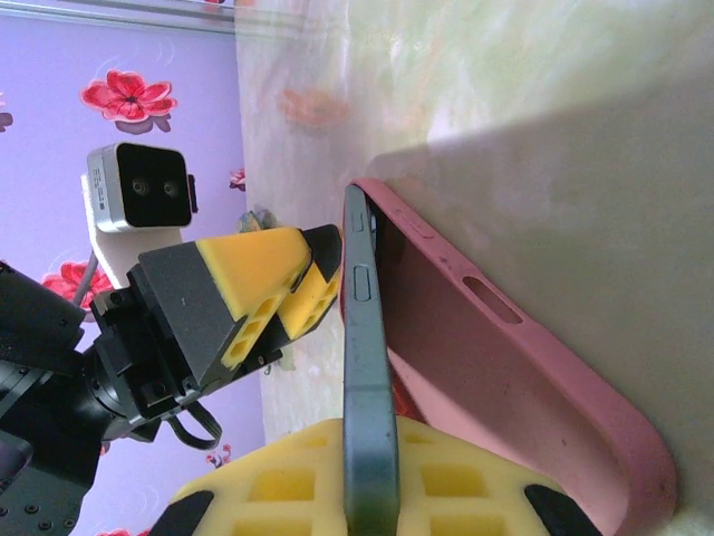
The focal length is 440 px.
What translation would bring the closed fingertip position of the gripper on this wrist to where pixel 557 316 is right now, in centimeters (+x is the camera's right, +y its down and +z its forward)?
(4.4, -2.5, 0.7)

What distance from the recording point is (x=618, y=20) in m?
0.080

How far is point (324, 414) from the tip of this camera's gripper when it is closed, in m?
0.216

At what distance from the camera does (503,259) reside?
0.380 ft

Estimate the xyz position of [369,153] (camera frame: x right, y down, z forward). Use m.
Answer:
(0.004, -0.051, 0.192)

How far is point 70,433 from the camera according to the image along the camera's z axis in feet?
0.795

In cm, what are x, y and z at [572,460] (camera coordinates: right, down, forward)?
(4.6, 4.2, 9.4)

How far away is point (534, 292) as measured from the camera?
0.106 metres

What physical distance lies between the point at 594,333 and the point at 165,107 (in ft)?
2.237

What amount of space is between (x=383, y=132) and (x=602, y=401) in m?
0.130

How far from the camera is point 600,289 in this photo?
0.089m

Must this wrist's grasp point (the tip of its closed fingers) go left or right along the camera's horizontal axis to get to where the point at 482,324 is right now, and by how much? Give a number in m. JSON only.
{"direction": "right", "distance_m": 0.031}

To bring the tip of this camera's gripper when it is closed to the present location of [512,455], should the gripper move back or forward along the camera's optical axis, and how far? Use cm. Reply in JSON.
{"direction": "forward", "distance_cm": 2.1}

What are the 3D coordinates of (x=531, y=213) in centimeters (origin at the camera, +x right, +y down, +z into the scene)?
(4.2, -1.3, 10.5)

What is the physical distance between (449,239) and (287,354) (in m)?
0.295

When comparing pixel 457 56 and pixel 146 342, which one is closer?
pixel 457 56

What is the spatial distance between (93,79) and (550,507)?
730 mm

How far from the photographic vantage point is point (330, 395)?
0.279 metres

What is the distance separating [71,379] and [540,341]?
244 mm

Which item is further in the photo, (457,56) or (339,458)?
(457,56)

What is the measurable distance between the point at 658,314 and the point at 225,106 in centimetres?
68.7

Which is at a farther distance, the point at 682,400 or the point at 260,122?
the point at 260,122

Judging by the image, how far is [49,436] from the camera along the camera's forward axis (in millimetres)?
234

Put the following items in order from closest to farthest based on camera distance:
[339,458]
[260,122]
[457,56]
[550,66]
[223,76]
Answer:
[339,458] → [550,66] → [457,56] → [260,122] → [223,76]

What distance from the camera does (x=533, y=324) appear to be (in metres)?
0.103

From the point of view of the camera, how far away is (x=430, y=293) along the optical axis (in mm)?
143

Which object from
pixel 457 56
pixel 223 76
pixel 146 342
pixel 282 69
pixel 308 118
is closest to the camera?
pixel 457 56
